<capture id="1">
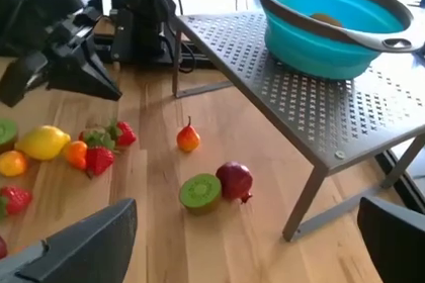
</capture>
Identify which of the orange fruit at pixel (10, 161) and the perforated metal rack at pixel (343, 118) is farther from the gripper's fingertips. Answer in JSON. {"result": "orange fruit"}
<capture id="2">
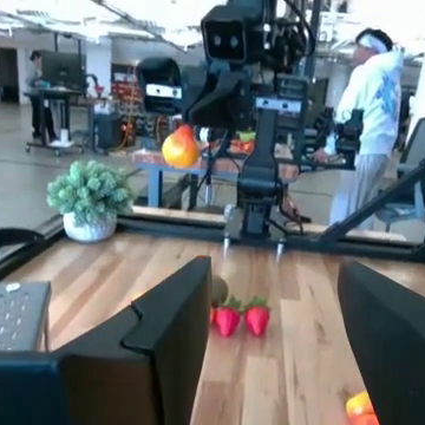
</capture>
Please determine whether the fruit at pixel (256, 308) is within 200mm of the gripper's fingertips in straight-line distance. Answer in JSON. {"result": false}
